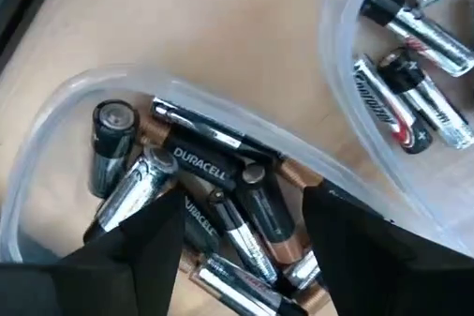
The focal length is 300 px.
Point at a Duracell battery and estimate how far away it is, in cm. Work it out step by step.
Position in the image: (215, 166)
Endpoints: (139, 125), (236, 176)
Size in the image = sqrt((236 - 139)^2 + (176 - 125)^2) = 110 px
Actual size: about 4.4 cm
Depth = focal length * actual size / size in the image = 300 * 4.4 / 110 = 12.0 cm
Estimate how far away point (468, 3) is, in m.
0.111
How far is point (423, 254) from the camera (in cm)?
6.1
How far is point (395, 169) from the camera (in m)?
0.130
